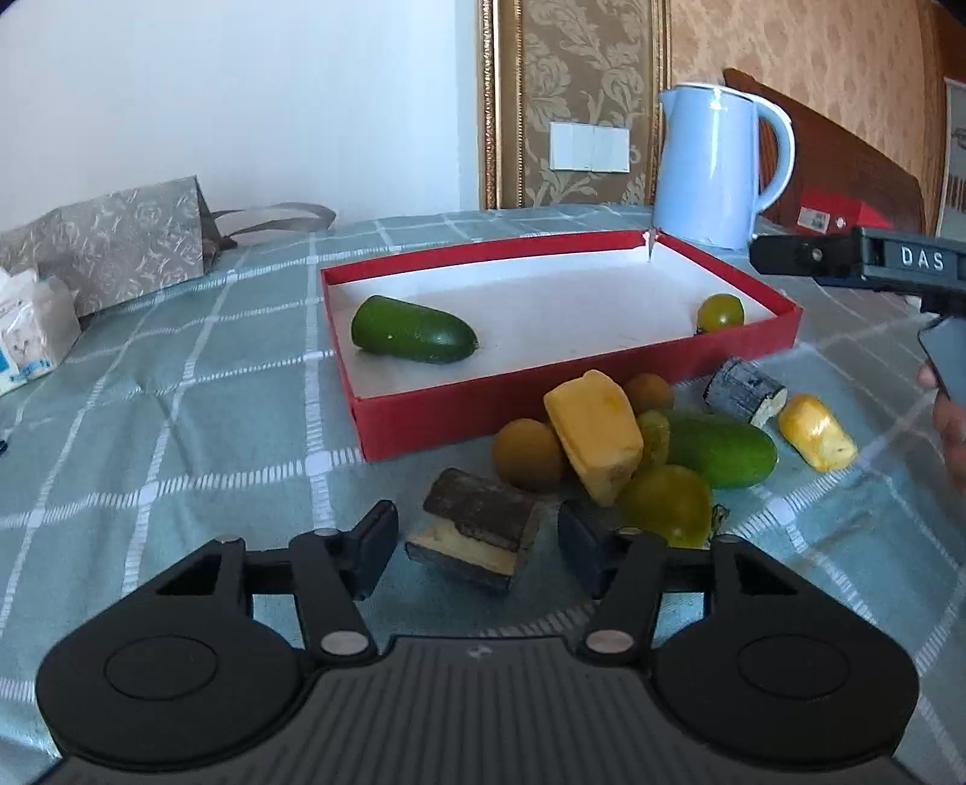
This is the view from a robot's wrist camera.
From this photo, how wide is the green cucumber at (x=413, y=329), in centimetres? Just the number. 3.1
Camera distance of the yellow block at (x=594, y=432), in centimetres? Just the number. 16.2
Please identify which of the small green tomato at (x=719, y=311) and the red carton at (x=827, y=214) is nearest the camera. small green tomato
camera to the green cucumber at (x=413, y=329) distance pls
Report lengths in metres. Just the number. 0.242
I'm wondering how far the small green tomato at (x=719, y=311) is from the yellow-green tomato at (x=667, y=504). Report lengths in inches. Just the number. 7.5
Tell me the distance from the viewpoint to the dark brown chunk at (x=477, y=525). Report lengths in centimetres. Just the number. 12.9
